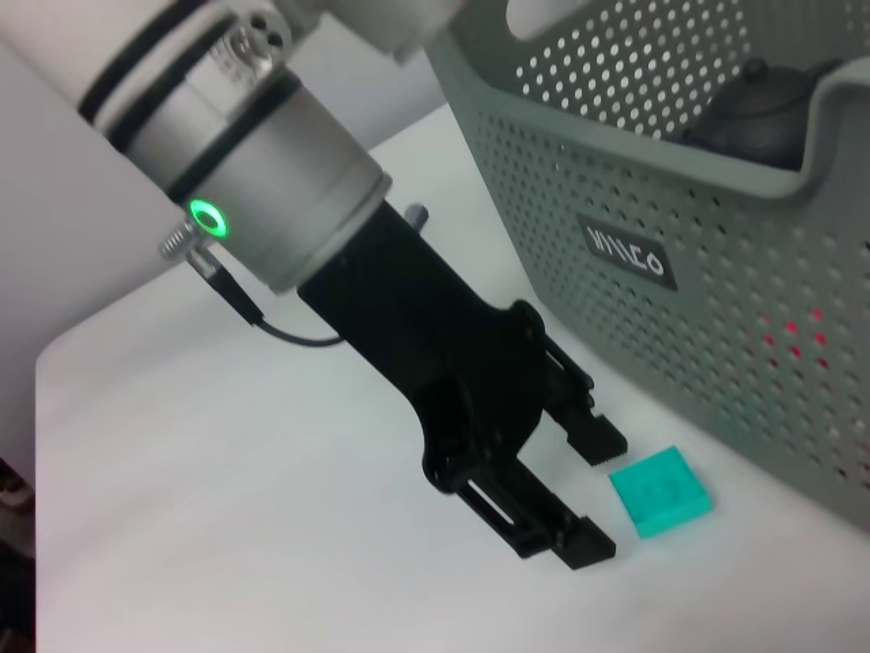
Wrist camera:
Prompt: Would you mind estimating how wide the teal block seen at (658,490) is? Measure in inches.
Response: 1.2 inches

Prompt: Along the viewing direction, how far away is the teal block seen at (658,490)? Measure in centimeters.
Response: 33.4 centimeters

